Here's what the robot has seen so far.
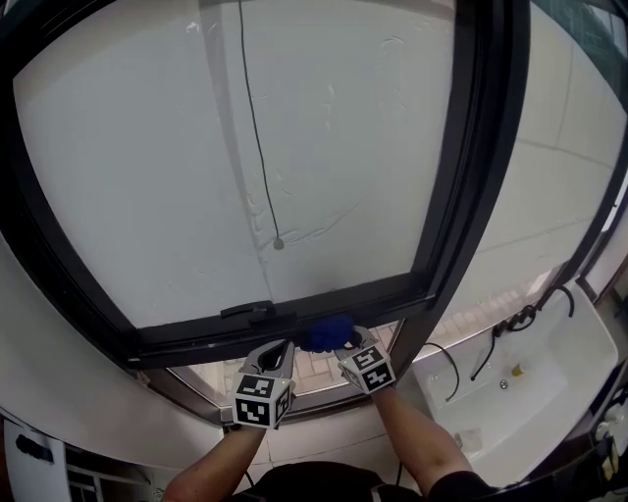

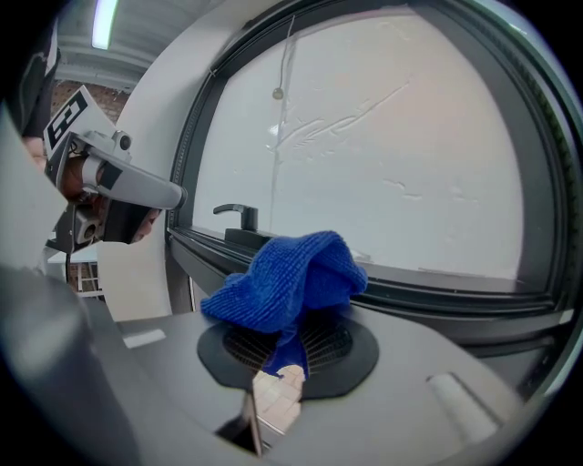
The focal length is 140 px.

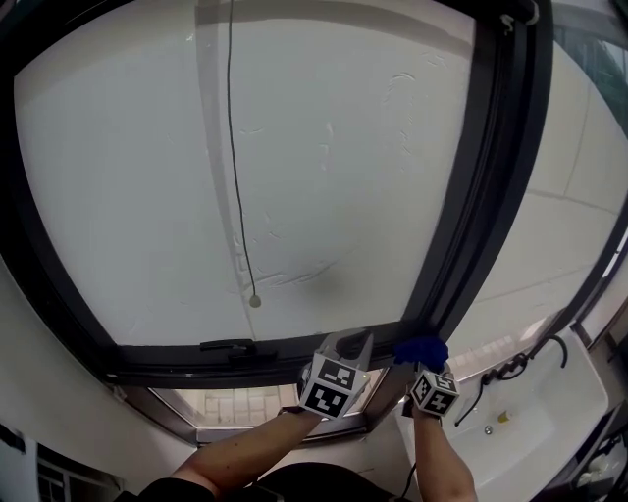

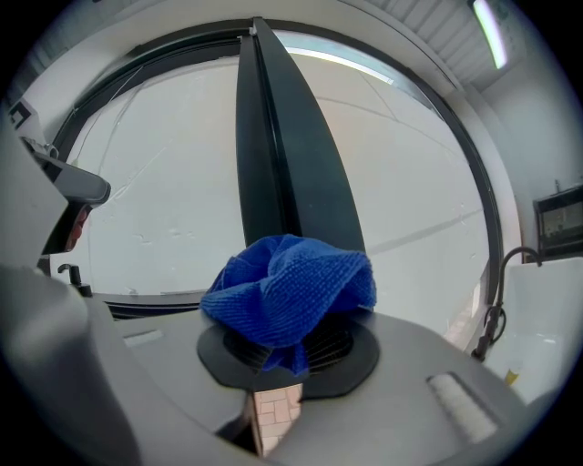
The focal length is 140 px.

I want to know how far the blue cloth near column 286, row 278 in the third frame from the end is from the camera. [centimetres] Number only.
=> 6.5
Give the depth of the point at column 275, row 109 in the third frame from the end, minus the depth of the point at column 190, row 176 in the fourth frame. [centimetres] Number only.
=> 5.1
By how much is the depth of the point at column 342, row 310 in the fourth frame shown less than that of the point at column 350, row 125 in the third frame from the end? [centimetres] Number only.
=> 8.8
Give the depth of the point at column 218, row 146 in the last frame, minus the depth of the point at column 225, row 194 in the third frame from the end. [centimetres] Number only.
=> -11.6
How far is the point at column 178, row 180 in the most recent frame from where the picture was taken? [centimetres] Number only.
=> 18.9
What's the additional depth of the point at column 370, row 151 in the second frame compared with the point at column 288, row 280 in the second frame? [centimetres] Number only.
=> 8.9
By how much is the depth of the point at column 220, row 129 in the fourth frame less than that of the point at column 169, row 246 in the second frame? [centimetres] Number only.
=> 18.6
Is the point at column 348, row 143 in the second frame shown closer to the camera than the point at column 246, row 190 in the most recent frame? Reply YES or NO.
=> NO
